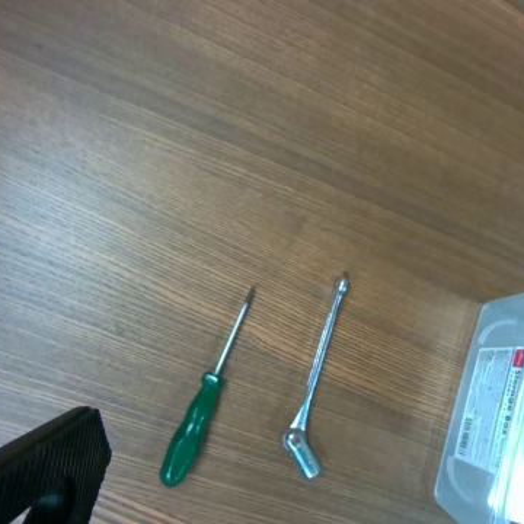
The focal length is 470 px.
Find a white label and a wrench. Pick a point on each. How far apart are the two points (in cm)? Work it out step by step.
White label: pixel (501, 361), depth: about 31.8 cm
Wrench: pixel (294, 437), depth: about 32.7 cm
Gap across the image: about 15.0 cm
Depth gap = 32.7 - 31.8 = 0.9 cm
Straight-line distance = sqrt(gap across the image^2 + depth gap^2) = sqrt(15.0^2 + 0.9^2) = 15.0 cm
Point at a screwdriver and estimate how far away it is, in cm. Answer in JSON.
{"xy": [184, 449], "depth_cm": 30.5}
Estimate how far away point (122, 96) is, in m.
0.34
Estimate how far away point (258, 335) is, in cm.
33.8
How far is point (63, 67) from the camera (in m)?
0.33
